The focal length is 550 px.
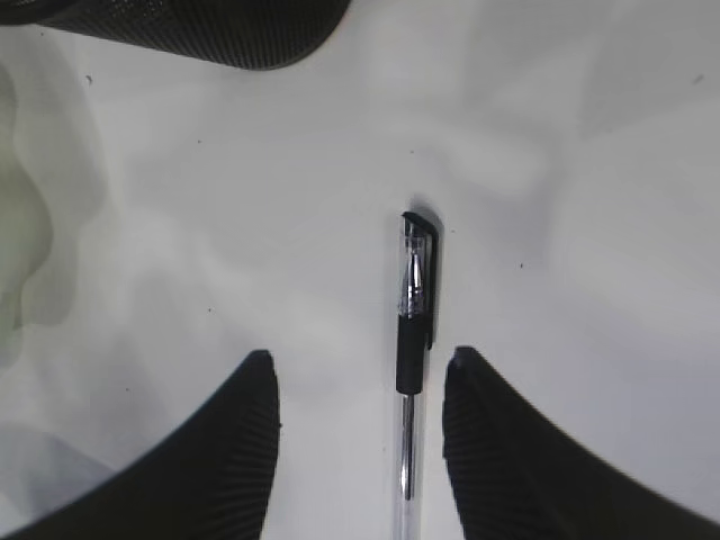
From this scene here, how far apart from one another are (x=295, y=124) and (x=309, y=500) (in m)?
0.163

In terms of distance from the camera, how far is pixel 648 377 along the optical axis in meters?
0.184

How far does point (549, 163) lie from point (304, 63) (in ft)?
0.316

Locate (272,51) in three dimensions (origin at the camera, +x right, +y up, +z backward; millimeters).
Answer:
(-30, 67, -188)

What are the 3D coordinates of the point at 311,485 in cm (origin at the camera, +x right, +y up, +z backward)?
(-2.2, -10.4, -24.4)

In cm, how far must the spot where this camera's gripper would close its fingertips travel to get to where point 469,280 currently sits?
8.9

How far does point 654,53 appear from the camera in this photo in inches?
6.53

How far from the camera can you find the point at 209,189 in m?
0.234

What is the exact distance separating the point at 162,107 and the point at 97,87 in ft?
0.118

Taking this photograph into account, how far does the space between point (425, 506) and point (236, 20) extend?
0.630 feet

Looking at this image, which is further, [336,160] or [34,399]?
[34,399]

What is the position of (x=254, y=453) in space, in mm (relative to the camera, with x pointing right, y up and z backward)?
(-19, -36, -97)

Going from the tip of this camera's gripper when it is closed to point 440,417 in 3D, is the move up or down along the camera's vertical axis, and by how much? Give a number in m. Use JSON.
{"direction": "down", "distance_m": 0.040}

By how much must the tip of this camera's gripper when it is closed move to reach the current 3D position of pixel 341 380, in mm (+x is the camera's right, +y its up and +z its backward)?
(-7, -29, -107)

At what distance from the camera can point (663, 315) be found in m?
0.179

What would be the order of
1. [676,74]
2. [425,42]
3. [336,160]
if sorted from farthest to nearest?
[336,160], [425,42], [676,74]

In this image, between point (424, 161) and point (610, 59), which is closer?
point (610, 59)

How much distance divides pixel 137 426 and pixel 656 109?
0.263 m

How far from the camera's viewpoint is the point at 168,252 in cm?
24.9

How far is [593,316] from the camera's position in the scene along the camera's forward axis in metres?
0.187

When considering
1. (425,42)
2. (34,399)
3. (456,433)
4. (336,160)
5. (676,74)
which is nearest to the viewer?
(456,433)

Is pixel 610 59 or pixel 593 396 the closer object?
pixel 610 59

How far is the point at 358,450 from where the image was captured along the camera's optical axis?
23.1 centimetres

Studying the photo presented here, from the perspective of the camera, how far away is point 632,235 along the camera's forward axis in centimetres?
17.7

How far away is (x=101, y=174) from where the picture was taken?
25.4 cm

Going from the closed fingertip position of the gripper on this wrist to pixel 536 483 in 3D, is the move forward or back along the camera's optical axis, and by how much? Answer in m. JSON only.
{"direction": "back", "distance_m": 0.051}

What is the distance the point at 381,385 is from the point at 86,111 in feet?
0.586
